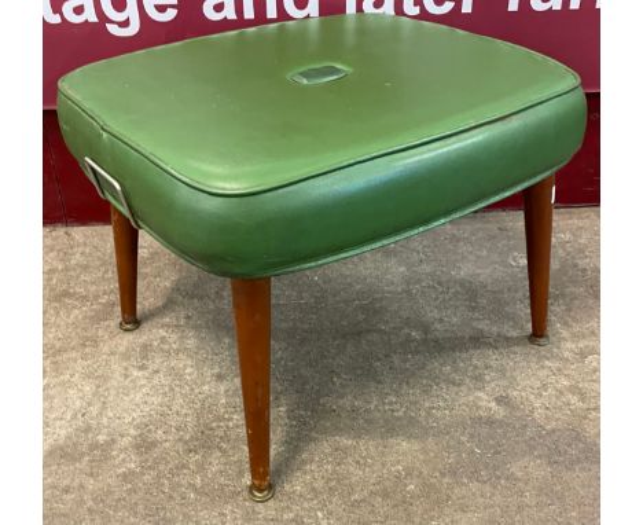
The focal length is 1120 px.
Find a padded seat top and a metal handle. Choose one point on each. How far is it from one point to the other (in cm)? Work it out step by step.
Padded seat top: at (307, 121), depth ≈ 106.4 cm
Metal handle: at (114, 184), depth ≈ 109.7 cm
Difference across the image ≈ 19.7 cm
Depth difference = 109.7 - 106.4 = 3.3 cm
Total distance = √(difference across the image² + depth difference²) = √(19.7² + 3.3²) = 20.0 cm
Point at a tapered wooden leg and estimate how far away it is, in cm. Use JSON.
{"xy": [254, 377], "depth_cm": 109.8}
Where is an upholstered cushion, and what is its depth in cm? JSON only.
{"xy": [318, 135], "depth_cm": 103.7}
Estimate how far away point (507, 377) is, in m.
1.326
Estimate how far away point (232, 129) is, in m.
1.051
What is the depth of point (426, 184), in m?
1.059
